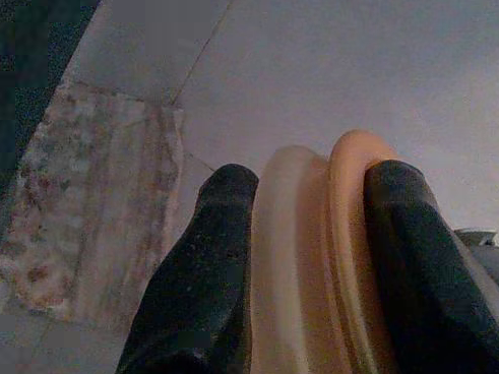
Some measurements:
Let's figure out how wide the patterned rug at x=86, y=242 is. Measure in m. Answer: ~0.284 meters
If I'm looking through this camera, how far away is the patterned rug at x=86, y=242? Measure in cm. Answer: ~72.2 centimeters
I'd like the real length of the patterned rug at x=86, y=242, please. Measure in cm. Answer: ~41.5 centimeters
